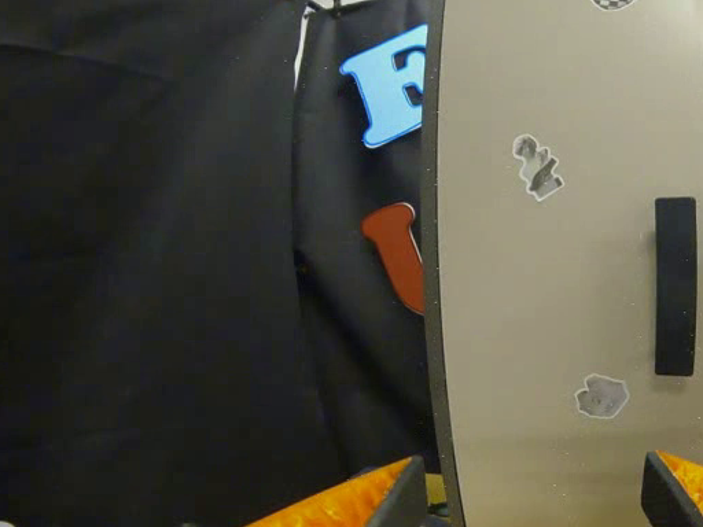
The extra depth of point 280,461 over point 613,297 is 66.3 centimetres.
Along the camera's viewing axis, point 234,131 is 87.7 centimetres out.
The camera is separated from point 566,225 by 32.7 centimetres.
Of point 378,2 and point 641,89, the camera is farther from point 378,2.
